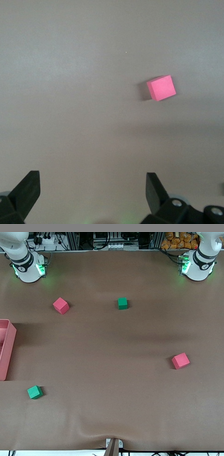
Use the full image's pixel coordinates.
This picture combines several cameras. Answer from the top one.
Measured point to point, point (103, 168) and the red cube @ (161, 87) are 341 millimeters apart.
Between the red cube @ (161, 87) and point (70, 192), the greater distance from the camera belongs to point (70, 192).
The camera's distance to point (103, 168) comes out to 636 millimeters.
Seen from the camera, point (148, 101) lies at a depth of 596 millimeters.
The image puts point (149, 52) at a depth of 569 millimeters.
